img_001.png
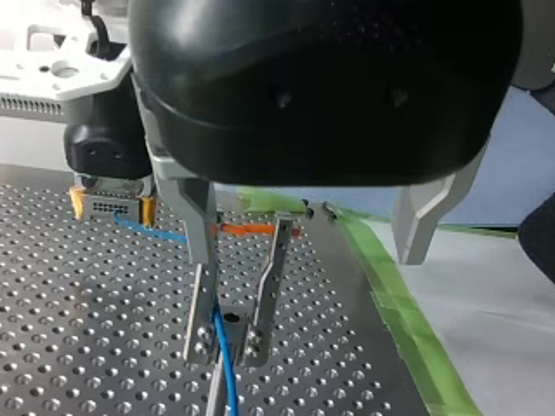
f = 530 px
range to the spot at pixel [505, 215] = 767 millimeters
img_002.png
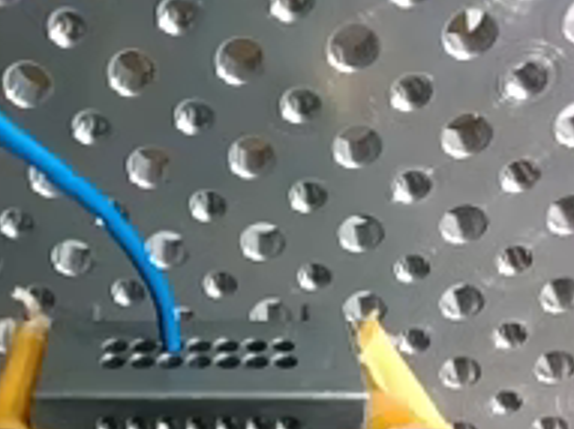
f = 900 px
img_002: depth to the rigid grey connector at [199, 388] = 110 millimeters
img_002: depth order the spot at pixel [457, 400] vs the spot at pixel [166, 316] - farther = the spot at pixel [457, 400]
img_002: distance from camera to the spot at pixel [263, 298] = 196 millimeters
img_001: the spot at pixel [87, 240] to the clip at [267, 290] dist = 344 millimeters
